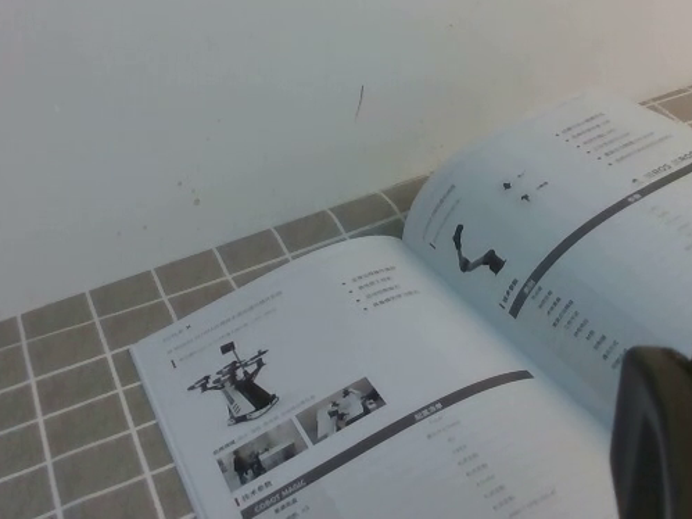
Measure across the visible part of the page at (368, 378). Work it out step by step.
Actual span ~ 24.1 cm
Edges: (143, 378), (544, 378)
Apparent span = 544 - 143 = 401 px
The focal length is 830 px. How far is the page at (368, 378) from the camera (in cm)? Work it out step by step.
Depth = focal length * actual span / apparent span = 830 * 24.1 / 401 = 49.9 cm
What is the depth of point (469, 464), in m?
0.43
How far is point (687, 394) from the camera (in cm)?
9.4
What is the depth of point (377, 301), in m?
0.54
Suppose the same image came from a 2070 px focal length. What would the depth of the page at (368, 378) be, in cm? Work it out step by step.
Depth = focal length * actual span / apparent span = 2070 * 24.1 / 401 = 124.4 cm
